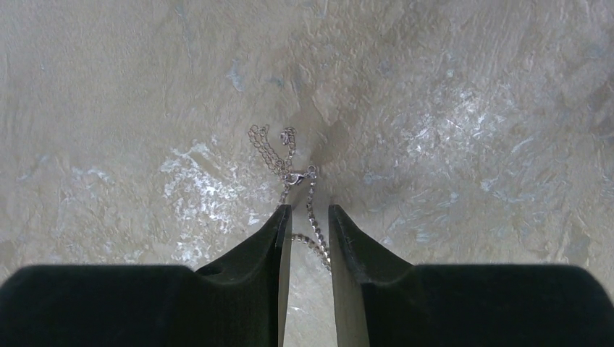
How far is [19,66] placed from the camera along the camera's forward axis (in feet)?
0.464

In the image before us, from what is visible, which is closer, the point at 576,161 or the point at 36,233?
the point at 576,161

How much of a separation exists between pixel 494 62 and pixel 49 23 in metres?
0.189

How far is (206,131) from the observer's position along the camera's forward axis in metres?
0.146

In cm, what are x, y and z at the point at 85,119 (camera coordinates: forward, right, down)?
(14.8, -10.8, -2.8)

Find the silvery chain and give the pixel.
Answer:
[295,178]

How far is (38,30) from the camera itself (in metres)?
0.136

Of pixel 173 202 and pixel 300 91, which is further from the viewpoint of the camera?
pixel 173 202

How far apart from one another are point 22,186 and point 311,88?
160mm

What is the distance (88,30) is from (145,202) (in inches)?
3.19

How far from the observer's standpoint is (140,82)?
14.0 centimetres

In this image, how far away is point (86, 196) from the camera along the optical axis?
162 mm

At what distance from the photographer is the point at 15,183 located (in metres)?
0.162

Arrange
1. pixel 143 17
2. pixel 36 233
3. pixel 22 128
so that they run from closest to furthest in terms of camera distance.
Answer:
pixel 143 17 < pixel 22 128 < pixel 36 233

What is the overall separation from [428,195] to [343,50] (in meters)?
0.076

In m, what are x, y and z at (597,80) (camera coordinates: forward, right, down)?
(0.127, 0.116, -0.040)

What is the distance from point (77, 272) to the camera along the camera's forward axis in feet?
0.110

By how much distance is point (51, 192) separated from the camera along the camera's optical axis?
0.162 m
